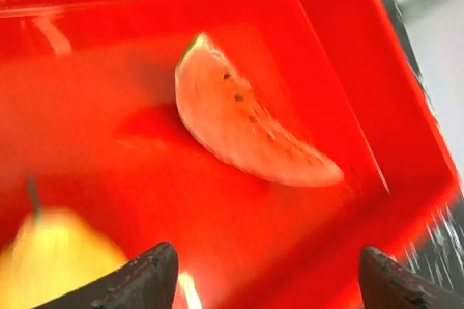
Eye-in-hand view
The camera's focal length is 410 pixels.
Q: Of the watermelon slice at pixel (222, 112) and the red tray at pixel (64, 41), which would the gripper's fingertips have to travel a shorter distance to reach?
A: The watermelon slice.
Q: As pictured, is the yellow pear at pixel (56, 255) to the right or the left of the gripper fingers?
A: Left.
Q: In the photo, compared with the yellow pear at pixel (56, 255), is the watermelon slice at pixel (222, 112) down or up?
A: Up.
